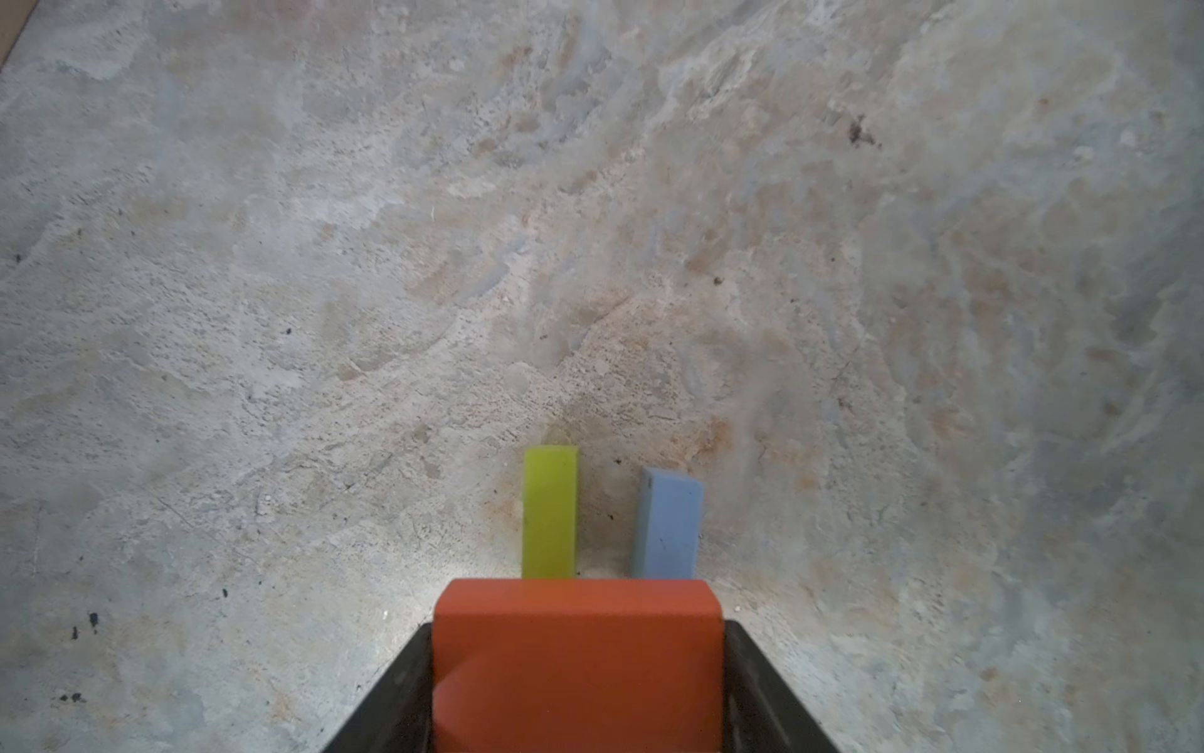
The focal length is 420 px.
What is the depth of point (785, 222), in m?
0.15
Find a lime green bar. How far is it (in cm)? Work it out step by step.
Position in the image: (545, 506)
Opposite edges: (523, 511), (576, 512)
Span in the image = sqrt((576 - 523)^2 + (512 - 511)^2) = 53 px
Physical span ≈ 1.5 cm
Distance = focal length * physical span / span in the image = 420 * 1.5 / 53 = 11.9 cm
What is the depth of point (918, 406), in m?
0.15
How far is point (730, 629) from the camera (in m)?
0.08
